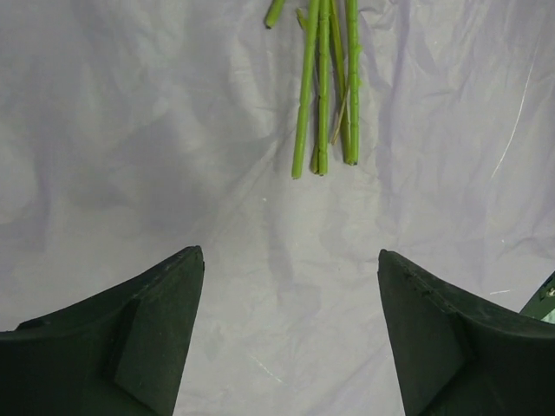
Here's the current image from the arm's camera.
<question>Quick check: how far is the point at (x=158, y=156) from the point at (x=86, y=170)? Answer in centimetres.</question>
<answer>about 3.4 cm</answer>
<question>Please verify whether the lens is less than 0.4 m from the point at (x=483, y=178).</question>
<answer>yes</answer>
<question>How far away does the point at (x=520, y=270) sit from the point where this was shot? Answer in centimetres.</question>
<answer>about 31.8 cm</answer>
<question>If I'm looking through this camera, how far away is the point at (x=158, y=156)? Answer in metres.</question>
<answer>about 0.193 m</answer>
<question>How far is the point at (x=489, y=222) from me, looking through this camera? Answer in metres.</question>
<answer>about 0.296 m</answer>
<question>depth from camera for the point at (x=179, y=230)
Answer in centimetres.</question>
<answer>about 20.7 cm</answer>
